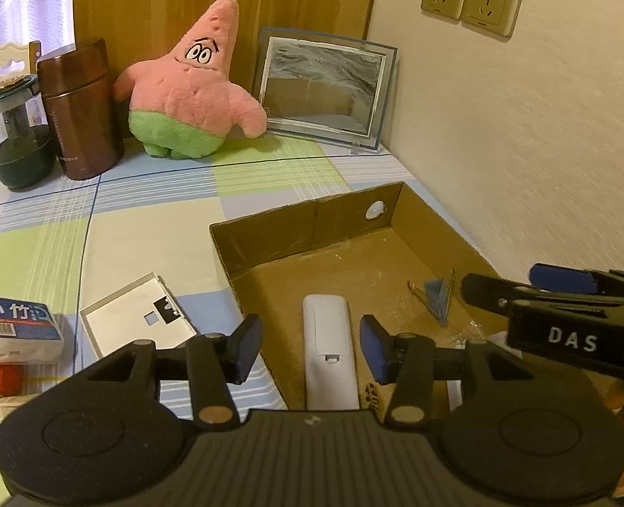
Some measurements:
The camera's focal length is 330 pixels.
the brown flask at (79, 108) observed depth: 32.1 centimeters
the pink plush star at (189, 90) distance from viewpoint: 35.4 centimeters
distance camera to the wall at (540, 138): 26.5 centimeters
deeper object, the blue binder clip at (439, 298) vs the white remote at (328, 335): The blue binder clip
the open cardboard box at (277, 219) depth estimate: 28.6 centimeters
